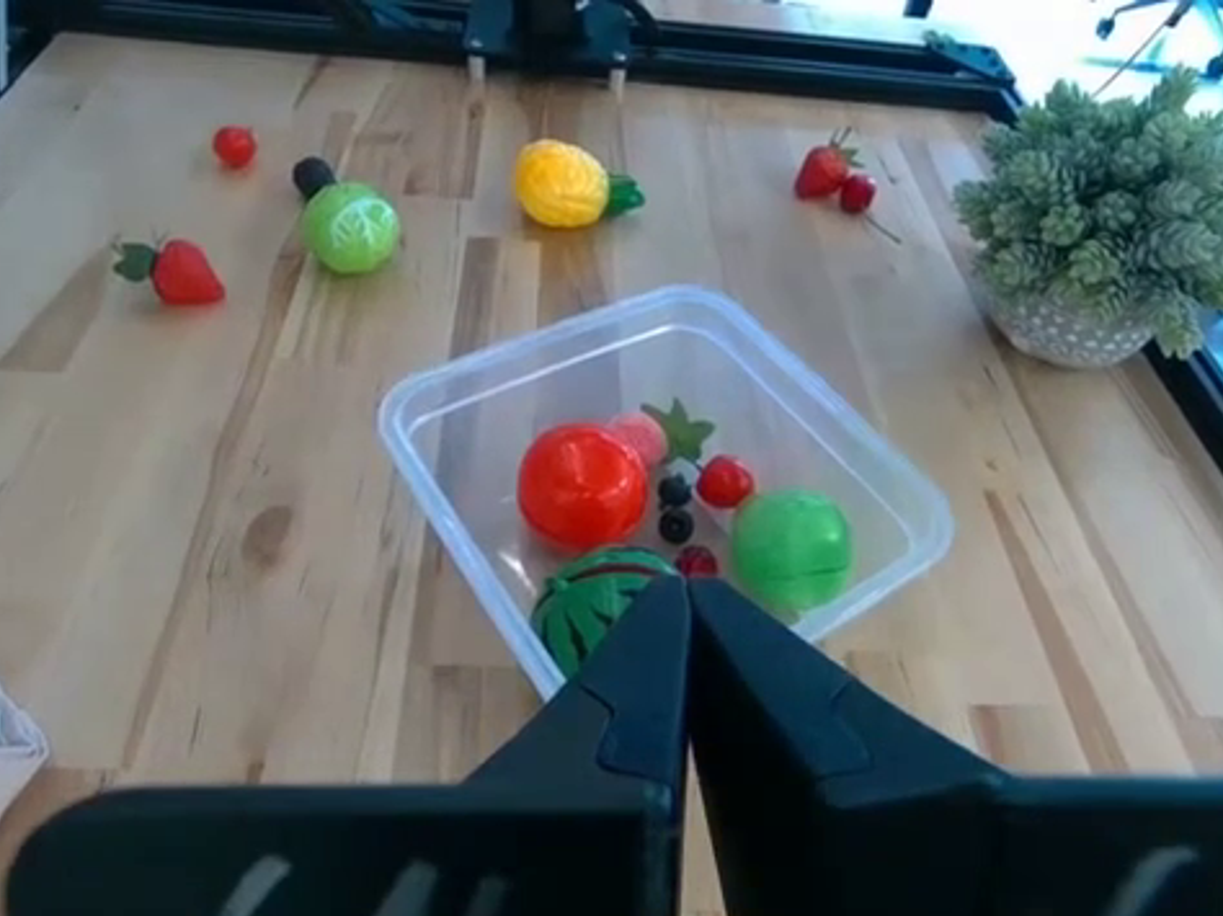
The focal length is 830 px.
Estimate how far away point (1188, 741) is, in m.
0.34
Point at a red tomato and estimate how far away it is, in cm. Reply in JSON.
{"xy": [233, 140], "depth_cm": 51.7}
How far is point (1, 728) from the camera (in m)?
0.27
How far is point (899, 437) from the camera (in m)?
0.44
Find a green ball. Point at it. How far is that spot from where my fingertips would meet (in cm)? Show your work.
Where the fingertips would meet: pixel (695, 606), depth: about 10.9 cm
Green ball: pixel (349, 220), depth: about 44.2 cm
Forward = object depth - fingertip depth = 44.2 - 10.9 = 33.3 cm
Right of the fingertips: about -15.2 cm
Down from the fingertips: about -14.9 cm
Total distance = sqrt(forward^2 + right^2 + down^2) = sqrt(33.3^2 + (-15.2)^2 + (-14.9)^2) = 39.5 cm
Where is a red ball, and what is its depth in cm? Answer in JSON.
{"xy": [584, 481], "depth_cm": 32.8}
